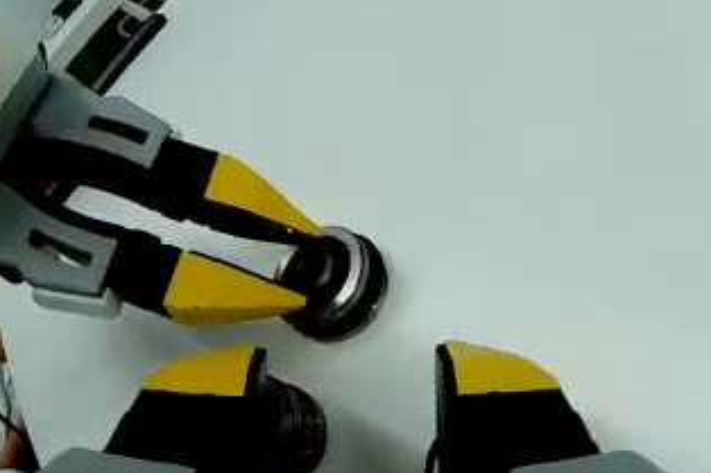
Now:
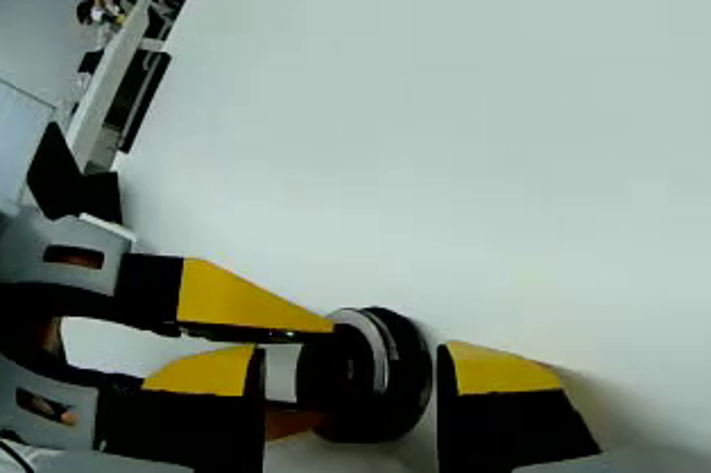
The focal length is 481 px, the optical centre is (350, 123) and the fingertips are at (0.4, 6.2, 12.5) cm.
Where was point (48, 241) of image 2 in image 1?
[94, 111]
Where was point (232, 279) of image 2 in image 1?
[259, 181]
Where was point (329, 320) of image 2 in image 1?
[322, 230]
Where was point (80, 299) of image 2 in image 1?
[112, 168]
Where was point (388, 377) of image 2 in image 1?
[353, 291]
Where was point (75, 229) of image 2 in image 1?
[121, 107]
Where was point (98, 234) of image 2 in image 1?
[143, 116]
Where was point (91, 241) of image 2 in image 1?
[136, 120]
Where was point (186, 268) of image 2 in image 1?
[220, 161]
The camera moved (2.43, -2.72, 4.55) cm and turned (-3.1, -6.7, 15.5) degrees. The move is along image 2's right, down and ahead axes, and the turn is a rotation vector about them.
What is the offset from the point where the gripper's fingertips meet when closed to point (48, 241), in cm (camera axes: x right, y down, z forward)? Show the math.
Match in image 1: (94, 111)
Lens distortion: too large to triangulate
Depth by eye ≈ 13.6 cm
Right of the camera ≈ -10.2 cm
Down from the camera ≈ 4.0 cm
Offset = (right, down, depth) − fingertips = (-10.2, 4.0, 13.6) − (0.4, 6.2, 12.5) = (-10.6, -2.2, 1.1) cm
Between the fingers? no
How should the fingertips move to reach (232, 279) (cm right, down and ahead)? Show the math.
Match in image 1: (259, 181)
Lens distortion: small
Without the rotation = (259, 181) rotated by (3.1, 6.7, -15.5) degrees = (331, 169)
Disparity in y = 169 − 279 = -110 px
Pixels from centre = 169 − 123 = 46 px
Depth = (focal length × move down − pixels from centre × move ahead) ÷ disparity = (481 × (-2.72) − 46 × 4.55) ÷ (-110) = (-1308.32 − 209.3) ÷ (-110) = -1517.62 ÷ (-110) = 13.8 cm
Right of the camera ≈ -3.6 cm
Down from the camera ≈ 4.7 cm
Offset = (right, down, depth) − fingertips = (-3.6, 4.7, 13.8) − (0.4, 6.2, 12.5) = (-4.0, -1.5, 1.3) cm
Between the fingers? maybe
